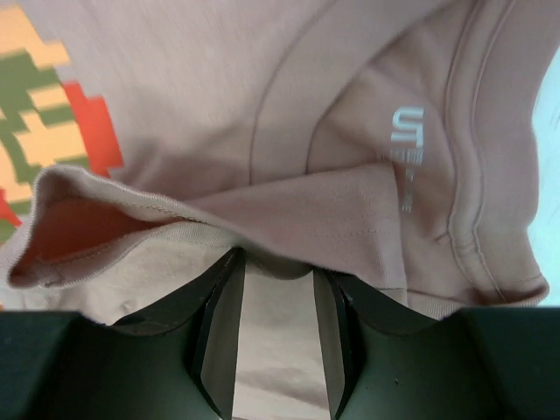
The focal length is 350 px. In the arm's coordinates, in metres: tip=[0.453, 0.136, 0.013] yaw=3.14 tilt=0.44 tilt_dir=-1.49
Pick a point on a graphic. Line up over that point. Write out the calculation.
Graphic: pixel (44, 131)
Where the gripper would land: (277, 256)
Offset right in the image: about -0.095 m
Offset up in the image: about 0.053 m
Image right, in the arm's axes = (cos(yaw), sin(yaw)) = (cos(3.14), sin(3.14)) = (-1.000, 0.002)
Image up, in the arm's axes = (-sin(yaw), cos(yaw)) = (-0.002, -1.000)
Move = offset right * image right + offset up * image up = -0.095 * (-1.000, 0.002) + 0.053 * (-0.002, -1.000) = (0.095, -0.053) m
Target = tip + move = (0.453, 0.136) + (0.095, -0.053) = (0.548, 0.083) m
Distance to move = sqrt(0.095^2 + (-0.053)^2) = 0.109 m
Lined up already (within 0.02 m)? 0.109 >= 0.02, so no
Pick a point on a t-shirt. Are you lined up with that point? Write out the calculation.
T-shirt: pixel (289, 206)
Where the gripper would land: (277, 256)
Offset right in the image: about 0.005 m
Offset up in the image: about 0.025 m
Image right, in the arm's axes = (cos(yaw), sin(yaw)) = (cos(3.14), sin(3.14)) = (-1.000, 0.002)
Image up, in the arm's axes = (-sin(yaw), cos(yaw)) = (-0.002, -1.000)
Move = offset right * image right + offset up * image up = 0.005 * (-1.000, 0.002) + 0.025 * (-0.002, -1.000) = (-0.005, -0.025) m
Target = tip + move = (0.453, 0.136) + (-0.005, -0.025) = (0.448, 0.111) m
Distance to move = sqrt((-0.005)^2 + (-0.025)^2) = 0.025 m
Lined up (within 0.02 m)? 0.025 >= 0.02, so no
